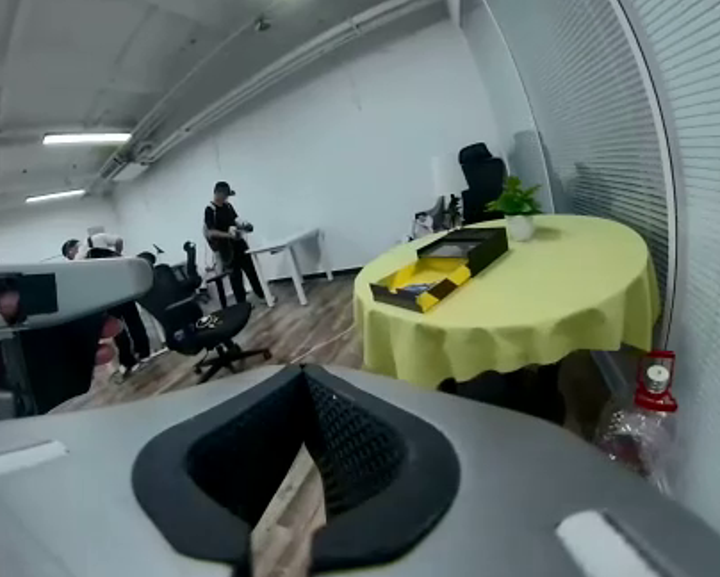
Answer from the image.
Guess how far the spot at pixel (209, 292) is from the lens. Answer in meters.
4.51 m

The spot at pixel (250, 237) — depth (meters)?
3.96 m

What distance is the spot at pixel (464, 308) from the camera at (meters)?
0.65 m

